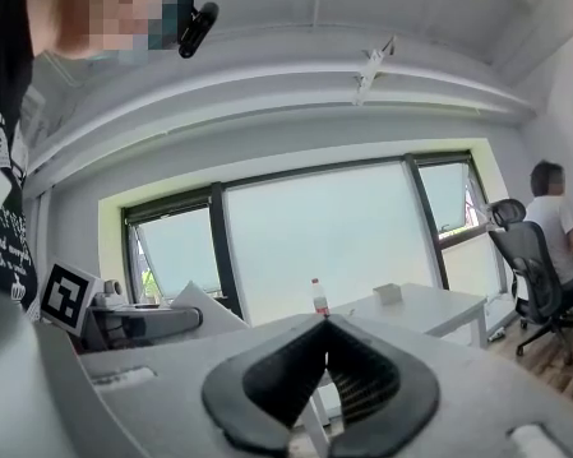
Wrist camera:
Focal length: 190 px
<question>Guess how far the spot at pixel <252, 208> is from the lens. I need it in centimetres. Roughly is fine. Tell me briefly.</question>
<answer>Maybe 153 centimetres.</answer>
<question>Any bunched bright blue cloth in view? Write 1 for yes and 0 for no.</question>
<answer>0</answer>
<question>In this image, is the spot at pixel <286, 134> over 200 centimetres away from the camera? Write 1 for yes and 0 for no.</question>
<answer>0</answer>
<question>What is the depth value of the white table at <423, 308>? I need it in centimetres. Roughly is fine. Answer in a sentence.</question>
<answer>It's about 65 centimetres away.</answer>
